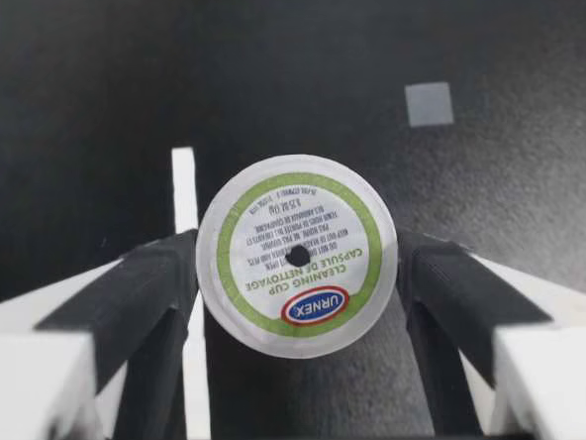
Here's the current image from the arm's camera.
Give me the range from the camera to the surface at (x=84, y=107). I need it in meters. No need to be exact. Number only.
0.27
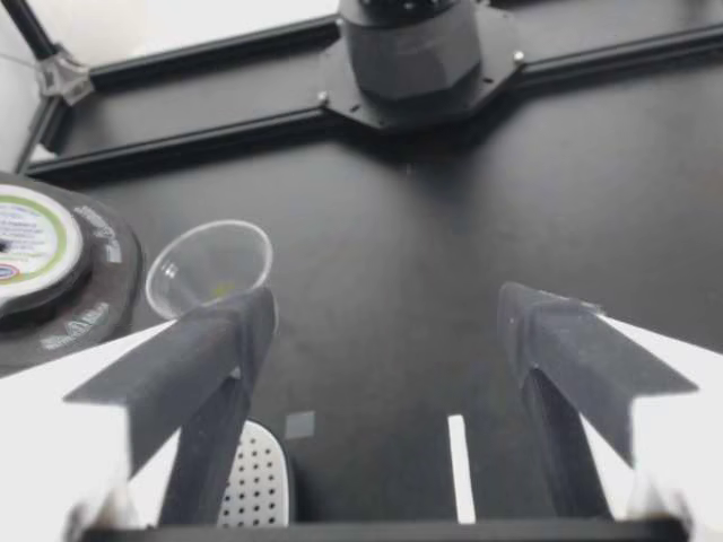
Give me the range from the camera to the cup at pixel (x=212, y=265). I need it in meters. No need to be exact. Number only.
0.56
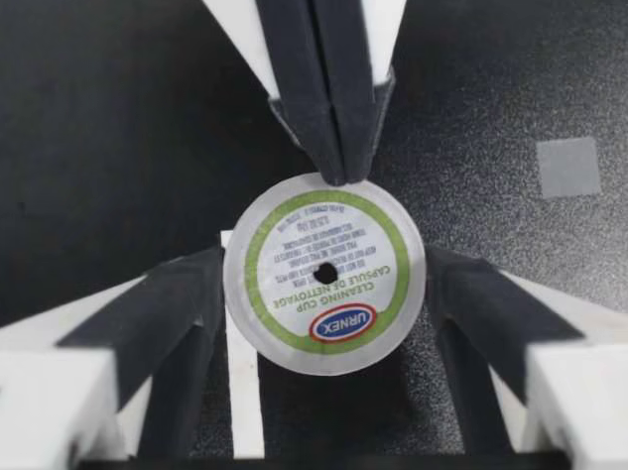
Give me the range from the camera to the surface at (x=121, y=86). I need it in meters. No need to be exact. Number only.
0.20
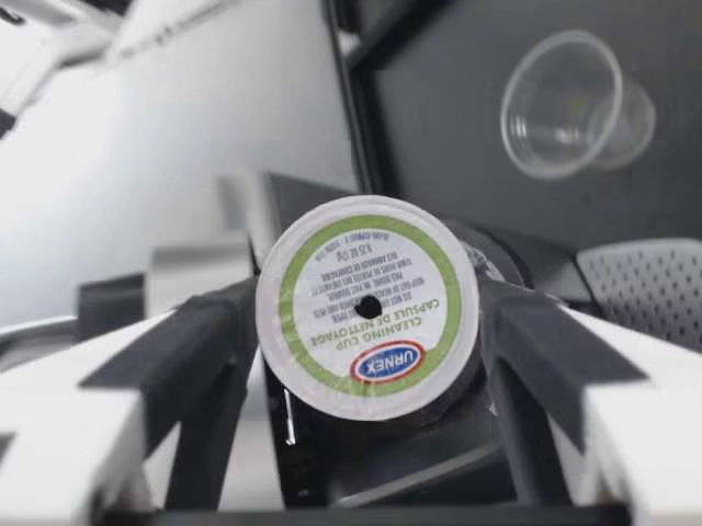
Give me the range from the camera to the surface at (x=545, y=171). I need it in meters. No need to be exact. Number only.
0.46
